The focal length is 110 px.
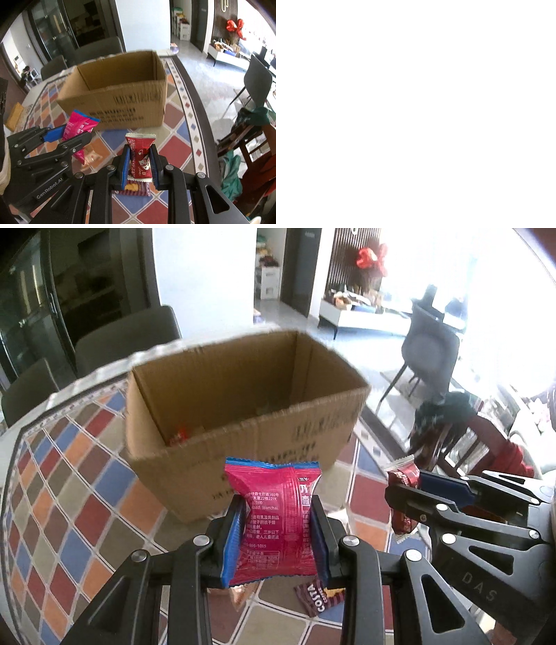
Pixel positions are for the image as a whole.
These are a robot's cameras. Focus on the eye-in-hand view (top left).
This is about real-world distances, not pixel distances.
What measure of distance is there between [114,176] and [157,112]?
17.4cm

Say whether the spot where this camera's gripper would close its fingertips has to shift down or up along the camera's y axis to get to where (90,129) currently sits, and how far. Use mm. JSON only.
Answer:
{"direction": "up", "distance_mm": 22}

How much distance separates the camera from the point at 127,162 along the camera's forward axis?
3.40 inches

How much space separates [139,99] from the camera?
0.187 meters

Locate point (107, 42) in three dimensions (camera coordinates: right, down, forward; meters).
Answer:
(-0.214, -0.509, 0.553)

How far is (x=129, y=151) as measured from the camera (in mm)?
109

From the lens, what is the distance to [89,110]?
206 millimetres

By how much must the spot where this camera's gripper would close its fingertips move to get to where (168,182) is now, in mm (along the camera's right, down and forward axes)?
(19, 8, -66)

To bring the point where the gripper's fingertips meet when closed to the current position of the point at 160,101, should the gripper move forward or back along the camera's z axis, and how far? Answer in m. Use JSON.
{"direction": "forward", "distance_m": 0.064}

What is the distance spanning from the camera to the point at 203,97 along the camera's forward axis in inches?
49.14

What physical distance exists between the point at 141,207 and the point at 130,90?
0.820 feet

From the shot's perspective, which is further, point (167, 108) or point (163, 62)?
point (163, 62)

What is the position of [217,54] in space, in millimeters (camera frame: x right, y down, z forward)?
(1485, -1229, 1331)

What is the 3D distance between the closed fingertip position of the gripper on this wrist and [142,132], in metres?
0.154

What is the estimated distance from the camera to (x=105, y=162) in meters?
0.250

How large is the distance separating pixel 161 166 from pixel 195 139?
22.1cm

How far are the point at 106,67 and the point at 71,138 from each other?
0.238 metres

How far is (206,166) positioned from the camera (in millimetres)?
210

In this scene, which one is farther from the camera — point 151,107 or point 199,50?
point 199,50

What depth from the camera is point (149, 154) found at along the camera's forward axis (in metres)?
0.108

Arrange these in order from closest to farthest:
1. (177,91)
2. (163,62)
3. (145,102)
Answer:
(145,102) < (177,91) < (163,62)

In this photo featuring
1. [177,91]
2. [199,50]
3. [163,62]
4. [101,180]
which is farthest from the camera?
[199,50]

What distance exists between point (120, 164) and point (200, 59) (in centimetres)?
254.7

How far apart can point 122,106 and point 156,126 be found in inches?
4.91

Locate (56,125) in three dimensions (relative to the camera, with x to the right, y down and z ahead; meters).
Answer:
(-0.341, 0.025, 0.338)

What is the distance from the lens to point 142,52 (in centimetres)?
23.7

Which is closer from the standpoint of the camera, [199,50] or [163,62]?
[163,62]
